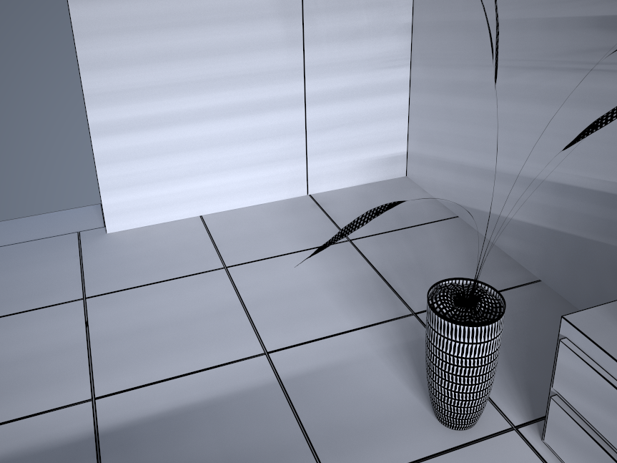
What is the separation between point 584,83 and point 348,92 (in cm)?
130

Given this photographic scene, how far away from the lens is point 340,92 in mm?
3218

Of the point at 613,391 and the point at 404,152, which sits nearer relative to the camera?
the point at 613,391

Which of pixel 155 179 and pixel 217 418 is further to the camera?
pixel 155 179

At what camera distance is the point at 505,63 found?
2.58 metres

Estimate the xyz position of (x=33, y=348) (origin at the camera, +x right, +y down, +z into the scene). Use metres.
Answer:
(-1.02, 0.43, 2.38)

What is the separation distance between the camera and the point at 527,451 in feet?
6.42

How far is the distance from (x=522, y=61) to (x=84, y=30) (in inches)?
72.7

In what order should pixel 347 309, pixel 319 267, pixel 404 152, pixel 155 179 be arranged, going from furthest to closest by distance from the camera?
pixel 404 152 → pixel 155 179 → pixel 319 267 → pixel 347 309

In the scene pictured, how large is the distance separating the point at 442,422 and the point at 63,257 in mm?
1842

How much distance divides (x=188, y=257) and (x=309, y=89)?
40.5 inches

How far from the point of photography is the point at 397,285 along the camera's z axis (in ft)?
8.82

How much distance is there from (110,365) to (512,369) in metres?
1.40

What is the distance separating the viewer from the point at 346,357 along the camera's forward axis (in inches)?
91.0

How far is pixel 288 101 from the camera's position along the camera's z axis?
3136mm

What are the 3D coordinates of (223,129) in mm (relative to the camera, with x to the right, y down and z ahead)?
(-422, -502, 3079)

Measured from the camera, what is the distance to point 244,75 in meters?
2.99

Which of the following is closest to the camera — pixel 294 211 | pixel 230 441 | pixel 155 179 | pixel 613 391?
pixel 613 391

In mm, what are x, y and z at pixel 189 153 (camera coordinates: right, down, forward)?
(-586, -384, 3073)

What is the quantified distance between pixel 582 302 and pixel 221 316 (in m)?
1.39

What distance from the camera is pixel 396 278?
273cm

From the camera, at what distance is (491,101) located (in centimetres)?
272
